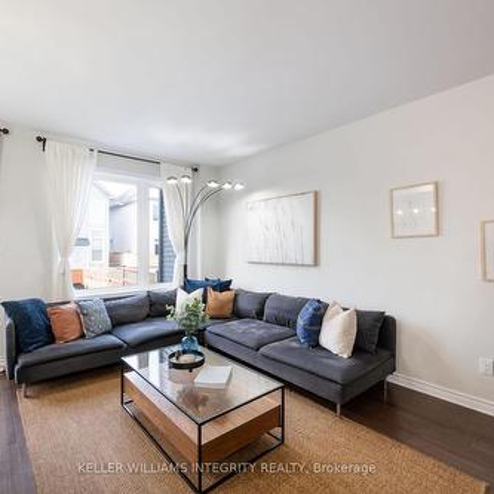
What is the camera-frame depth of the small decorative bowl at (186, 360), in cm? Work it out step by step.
Opposite edges: (168, 359), (205, 361)
Real size across the view ≈ 28.3 cm
Size in the image = √((205 - 168)² + (361 - 359)²) = 37 px
Focal length ≈ 310 px
Distance from the camera = focal length × real size / size in the image = 310 × 28.3 / 37 = 237.1 cm
